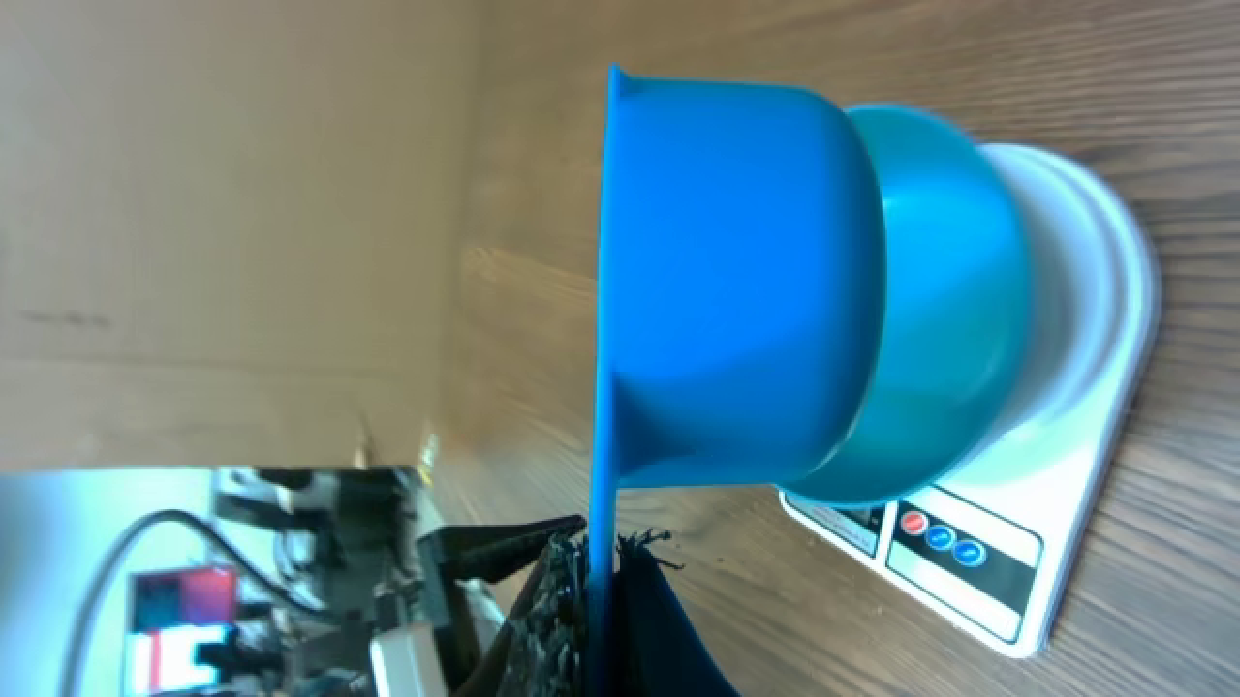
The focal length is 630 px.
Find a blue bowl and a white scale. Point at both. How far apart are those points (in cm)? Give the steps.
Blue bowl: pixel (958, 320), depth ~ 28.2 cm
White scale: pixel (971, 543), depth ~ 28.8 cm
Offset across the image ~ 10.3 cm
Depth offset = 28.8 - 28.2 = 0.6 cm
Distance = sqrt(offset across the image**2 + depth offset**2) = sqrt(10.3**2 + 0.6**2) = 10.3 cm
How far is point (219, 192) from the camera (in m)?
0.806
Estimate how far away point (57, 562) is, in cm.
239.3
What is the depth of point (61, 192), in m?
0.729
